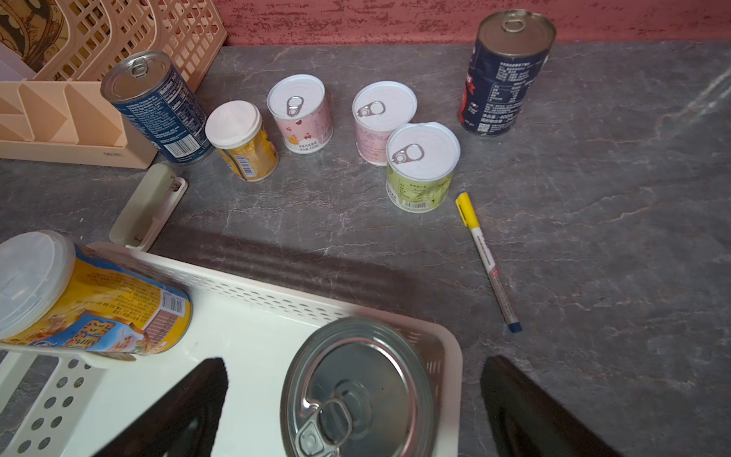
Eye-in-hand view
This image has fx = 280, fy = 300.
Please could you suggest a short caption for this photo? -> Assorted cans and a marker around plastic baskets
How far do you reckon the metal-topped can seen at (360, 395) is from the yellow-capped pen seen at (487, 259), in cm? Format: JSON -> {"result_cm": 19.0}
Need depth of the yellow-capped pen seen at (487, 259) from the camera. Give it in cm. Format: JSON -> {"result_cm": 29.0}
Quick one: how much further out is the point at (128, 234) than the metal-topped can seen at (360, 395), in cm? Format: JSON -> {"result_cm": 14.4}
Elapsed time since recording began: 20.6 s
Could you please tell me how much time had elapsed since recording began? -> The elapsed time was 20.6 s.
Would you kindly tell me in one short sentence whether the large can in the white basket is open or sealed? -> The large can is sealed, with its pull tab still in place.
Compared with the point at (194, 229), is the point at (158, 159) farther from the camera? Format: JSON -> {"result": true}
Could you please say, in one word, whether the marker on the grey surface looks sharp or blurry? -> Sharp
